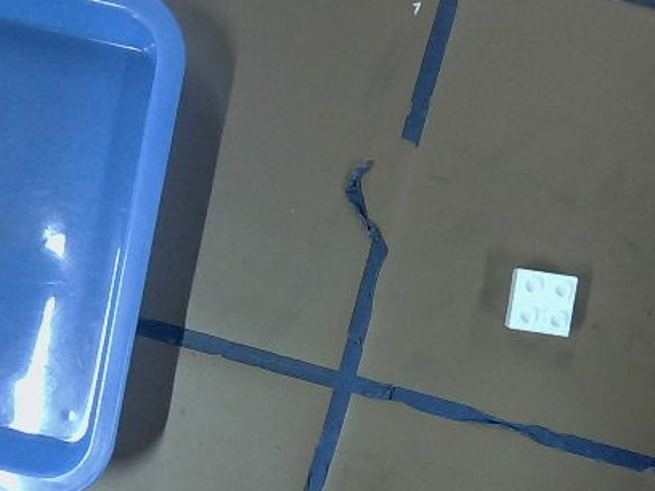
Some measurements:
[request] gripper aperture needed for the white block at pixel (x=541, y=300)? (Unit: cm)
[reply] 3.3 centimeters
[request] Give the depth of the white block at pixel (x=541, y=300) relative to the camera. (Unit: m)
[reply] 0.382 meters
